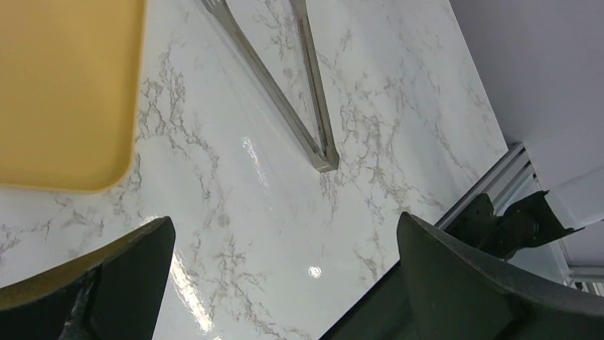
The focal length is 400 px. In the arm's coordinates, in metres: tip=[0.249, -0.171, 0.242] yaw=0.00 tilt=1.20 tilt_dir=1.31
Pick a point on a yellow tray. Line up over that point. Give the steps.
Yellow tray: at (52, 3)
Where the gripper would land: (139, 252)
Gap right in the picture ≈ -0.090 m
Gap up in the picture ≈ 0.204 m
Picture right, in the arm's axes = (cos(yaw), sin(yaw)) = (cos(0.00), sin(0.00)) = (1.000, 0.000)
Picture up, in the arm's axes = (-sin(yaw), cos(yaw)) = (0.000, 1.000)
Move = gap right × picture right + gap up × picture up = -0.090 × (1.000, 0.000) + 0.204 × (0.000, 1.000) = (-0.090, 0.204) m
Goal = tip + move = (0.249, -0.171) + (-0.090, 0.204) = (0.159, 0.033) m
Length of the move = √((-0.090)² + 0.204²) = 0.223 m
Lined up already (within 0.02 m)? 0.223 ≥ 0.02, so no
